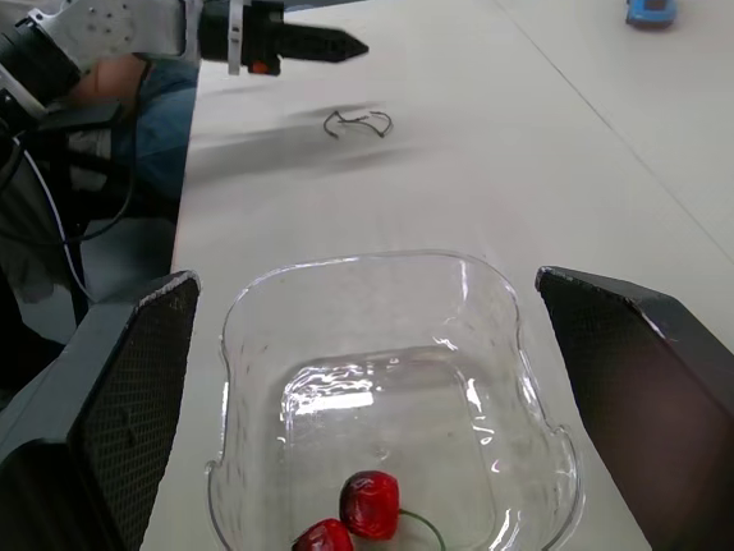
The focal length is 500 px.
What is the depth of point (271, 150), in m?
0.476
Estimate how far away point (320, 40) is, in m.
0.424
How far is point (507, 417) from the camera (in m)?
0.273
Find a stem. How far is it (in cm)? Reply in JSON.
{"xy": [403, 512], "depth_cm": 25.2}
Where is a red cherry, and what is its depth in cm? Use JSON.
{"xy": [368, 500], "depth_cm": 23.7}
